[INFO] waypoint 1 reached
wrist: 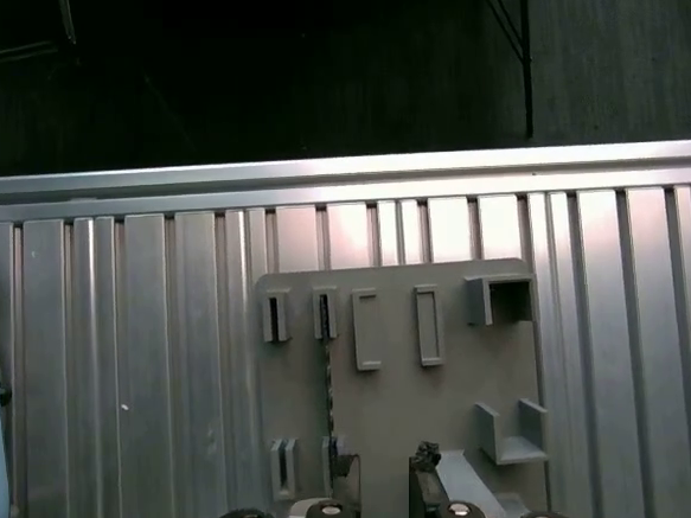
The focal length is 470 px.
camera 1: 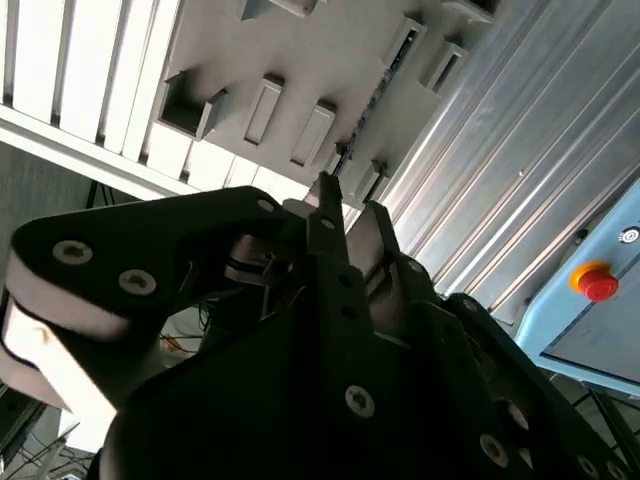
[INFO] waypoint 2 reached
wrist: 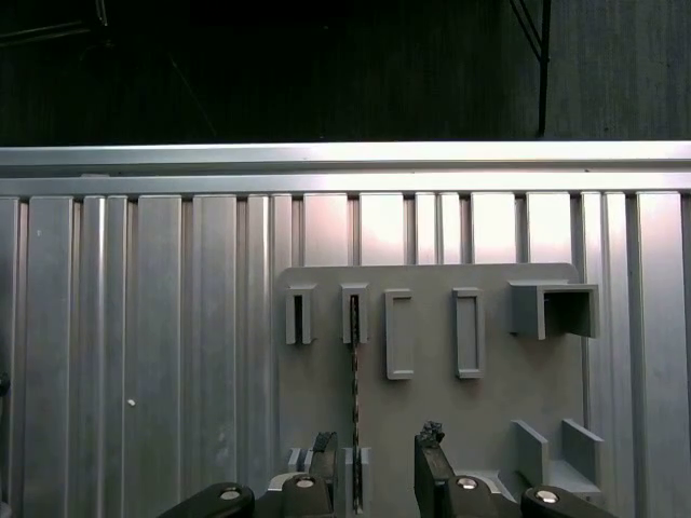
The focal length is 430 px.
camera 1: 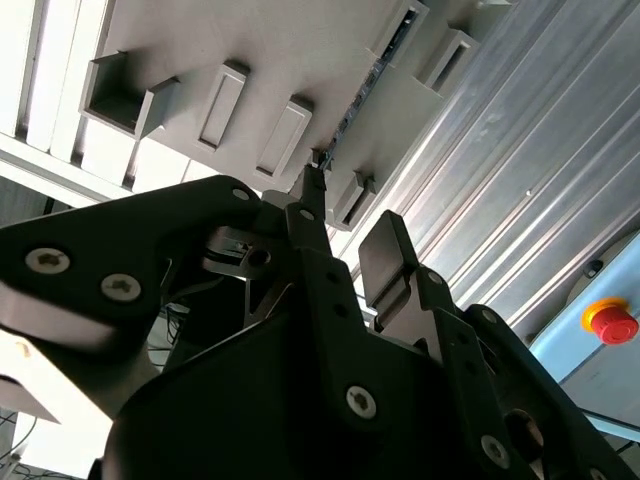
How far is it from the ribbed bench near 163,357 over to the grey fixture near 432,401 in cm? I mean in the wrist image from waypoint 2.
19.0 cm
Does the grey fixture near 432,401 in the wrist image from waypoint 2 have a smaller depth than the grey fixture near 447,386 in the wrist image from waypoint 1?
yep
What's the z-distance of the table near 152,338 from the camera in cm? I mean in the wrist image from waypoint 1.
36.0 cm
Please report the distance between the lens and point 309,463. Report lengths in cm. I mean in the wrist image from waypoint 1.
34.6 cm
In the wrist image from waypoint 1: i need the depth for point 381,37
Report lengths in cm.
125.4 cm
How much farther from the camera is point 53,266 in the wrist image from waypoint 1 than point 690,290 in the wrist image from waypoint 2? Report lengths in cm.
6.1 cm
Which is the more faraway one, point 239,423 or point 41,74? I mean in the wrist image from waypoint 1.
point 41,74
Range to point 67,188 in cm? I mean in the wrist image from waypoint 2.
30.4 cm
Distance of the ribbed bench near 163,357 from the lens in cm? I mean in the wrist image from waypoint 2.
30.1 cm
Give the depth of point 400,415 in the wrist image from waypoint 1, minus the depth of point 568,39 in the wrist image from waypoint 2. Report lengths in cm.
-80.6 cm
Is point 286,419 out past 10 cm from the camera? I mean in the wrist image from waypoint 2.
yep
